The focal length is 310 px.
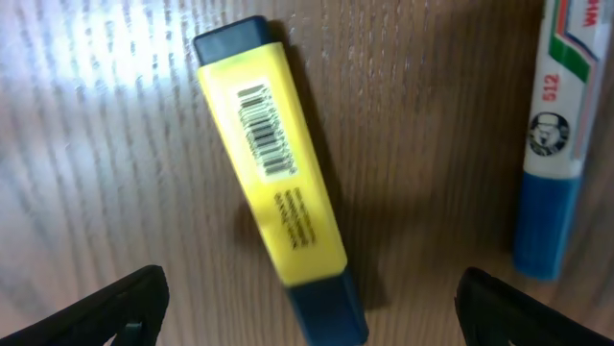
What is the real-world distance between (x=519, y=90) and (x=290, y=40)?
74mm

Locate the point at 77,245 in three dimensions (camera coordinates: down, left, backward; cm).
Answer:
(2.8, 9.0, -12.0)

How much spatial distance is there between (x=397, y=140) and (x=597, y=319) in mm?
119

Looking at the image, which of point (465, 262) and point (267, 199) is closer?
point (267, 199)

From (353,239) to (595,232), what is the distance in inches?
3.55

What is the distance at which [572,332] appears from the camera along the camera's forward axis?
58 mm

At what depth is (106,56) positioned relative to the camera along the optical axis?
9.6cm

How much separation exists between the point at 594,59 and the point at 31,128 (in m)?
0.172

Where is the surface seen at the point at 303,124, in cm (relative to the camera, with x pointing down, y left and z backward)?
(-1.4, 0.2, -9.0)

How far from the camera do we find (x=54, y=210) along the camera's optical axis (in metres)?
0.115

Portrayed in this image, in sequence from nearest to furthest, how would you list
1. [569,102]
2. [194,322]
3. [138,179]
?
[569,102] < [138,179] < [194,322]

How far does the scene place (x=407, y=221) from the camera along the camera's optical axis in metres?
0.114

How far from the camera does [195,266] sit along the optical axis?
12.2cm

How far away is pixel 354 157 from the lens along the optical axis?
0.106 meters

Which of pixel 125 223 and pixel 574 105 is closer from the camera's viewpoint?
pixel 574 105

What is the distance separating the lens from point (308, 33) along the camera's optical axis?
9.3 cm

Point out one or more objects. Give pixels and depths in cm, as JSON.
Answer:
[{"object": "blue cap", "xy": [547, 226], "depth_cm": 10.1}, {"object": "yellow highlighter", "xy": [273, 183], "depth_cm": 9.3}]

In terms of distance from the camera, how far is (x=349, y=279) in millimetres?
107
